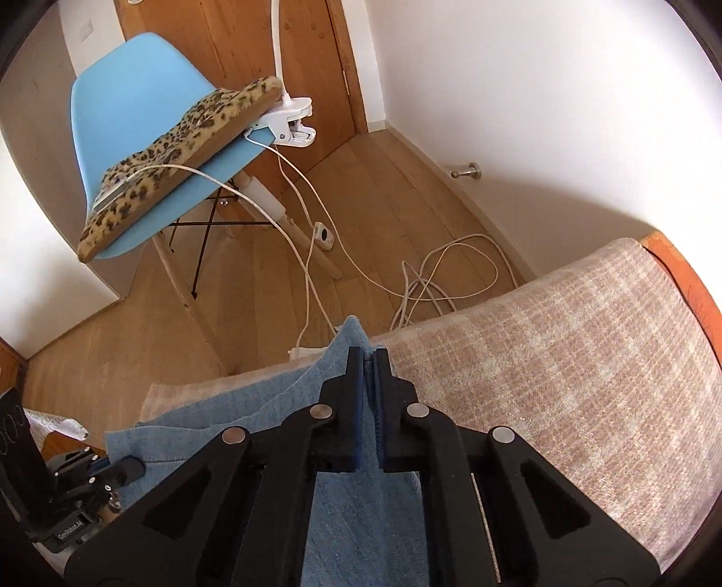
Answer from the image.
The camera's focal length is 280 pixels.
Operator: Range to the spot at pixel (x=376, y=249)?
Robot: Looks like 31.3 in.
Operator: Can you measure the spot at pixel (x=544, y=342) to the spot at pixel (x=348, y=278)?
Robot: ~24.2 in
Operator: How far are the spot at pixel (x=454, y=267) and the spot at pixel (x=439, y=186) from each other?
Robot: They're about 15.2 in apart.
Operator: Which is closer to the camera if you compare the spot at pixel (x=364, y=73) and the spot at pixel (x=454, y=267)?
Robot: The closer one is the spot at pixel (x=454, y=267).
